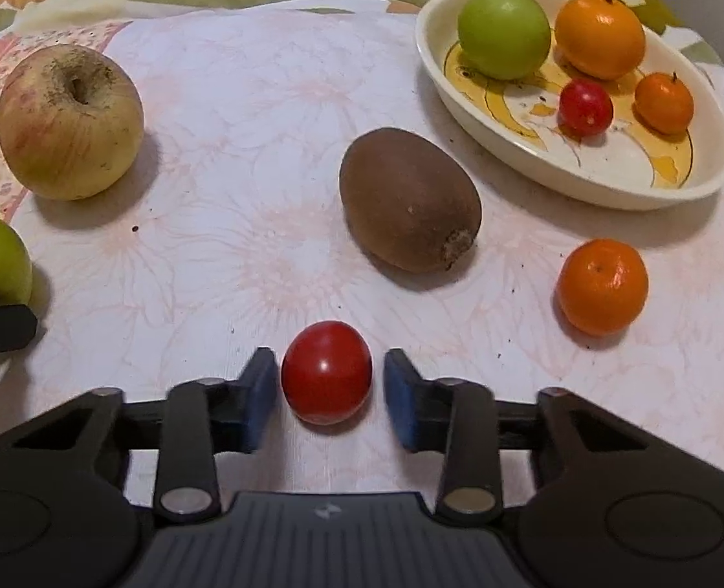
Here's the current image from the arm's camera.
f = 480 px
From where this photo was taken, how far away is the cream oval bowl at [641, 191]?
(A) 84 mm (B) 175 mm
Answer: B
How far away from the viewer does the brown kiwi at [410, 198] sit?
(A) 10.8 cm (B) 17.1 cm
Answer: B
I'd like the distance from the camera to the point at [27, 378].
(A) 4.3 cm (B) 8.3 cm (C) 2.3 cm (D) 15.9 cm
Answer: D
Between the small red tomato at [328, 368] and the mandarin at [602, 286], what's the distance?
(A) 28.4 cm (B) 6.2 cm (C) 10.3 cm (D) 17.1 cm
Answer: C
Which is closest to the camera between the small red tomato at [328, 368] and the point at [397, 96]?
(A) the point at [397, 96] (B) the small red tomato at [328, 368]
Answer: B
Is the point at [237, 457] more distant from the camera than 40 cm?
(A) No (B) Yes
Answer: A
